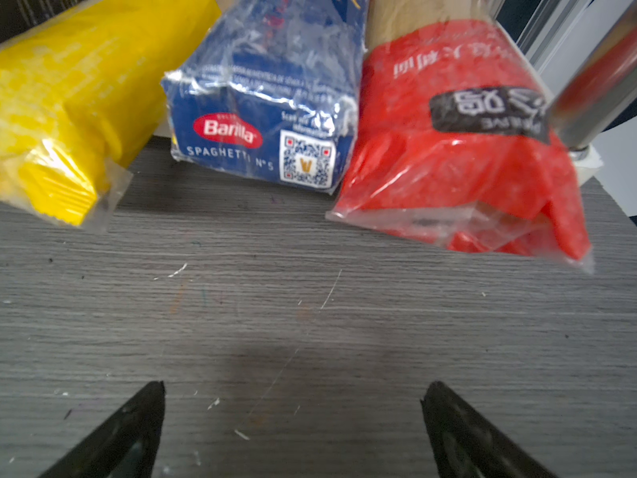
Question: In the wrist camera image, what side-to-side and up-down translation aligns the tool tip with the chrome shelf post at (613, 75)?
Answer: 13.4cm right, 9.5cm up.

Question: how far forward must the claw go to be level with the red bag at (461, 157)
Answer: 1.5cm.

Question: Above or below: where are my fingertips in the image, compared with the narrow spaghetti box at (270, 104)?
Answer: Below.

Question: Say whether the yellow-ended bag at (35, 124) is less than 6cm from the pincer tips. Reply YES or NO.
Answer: NO.

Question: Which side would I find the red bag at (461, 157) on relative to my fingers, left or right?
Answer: Right.

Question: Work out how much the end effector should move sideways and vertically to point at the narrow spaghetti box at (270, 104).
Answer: 0.7cm left, 8.6cm up.

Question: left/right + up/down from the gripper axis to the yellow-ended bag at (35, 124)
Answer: 8.0cm left, 8.1cm up.

